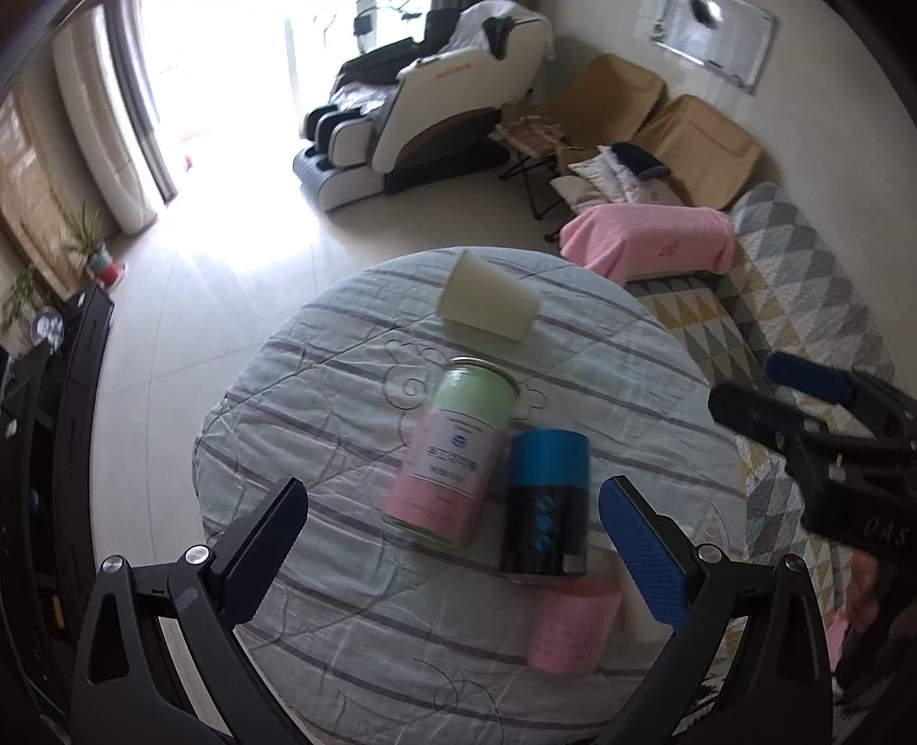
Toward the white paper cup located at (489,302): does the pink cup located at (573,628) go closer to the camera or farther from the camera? farther
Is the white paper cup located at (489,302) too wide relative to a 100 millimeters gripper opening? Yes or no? no
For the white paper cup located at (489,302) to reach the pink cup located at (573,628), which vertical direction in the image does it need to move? down
